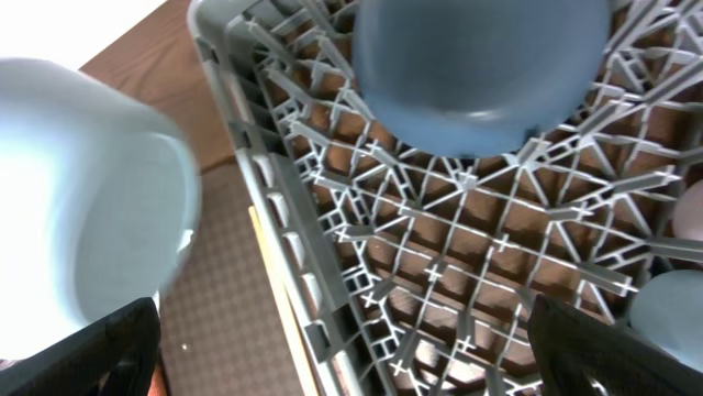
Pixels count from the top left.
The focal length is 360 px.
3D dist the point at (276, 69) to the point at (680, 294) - 40 cm
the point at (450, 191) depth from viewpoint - 34 cm
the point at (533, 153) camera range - 26 cm
